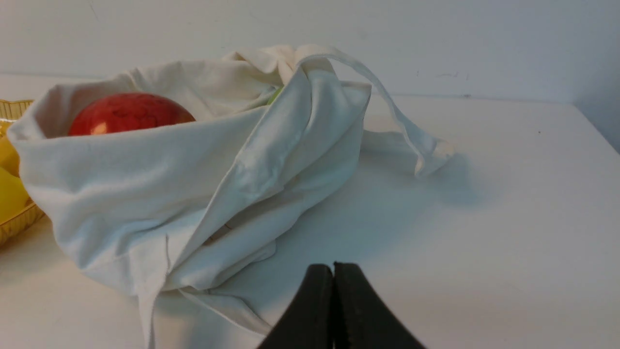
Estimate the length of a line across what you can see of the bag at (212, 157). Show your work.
True size ≈ 24.1 cm
Endpoints: (89, 276), (328, 47)
Apparent size = sqrt((328 - 89)^2 + (276 - 47)^2) = 331 px
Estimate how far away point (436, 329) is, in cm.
29.5
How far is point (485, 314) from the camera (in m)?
0.092
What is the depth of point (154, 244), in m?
0.281
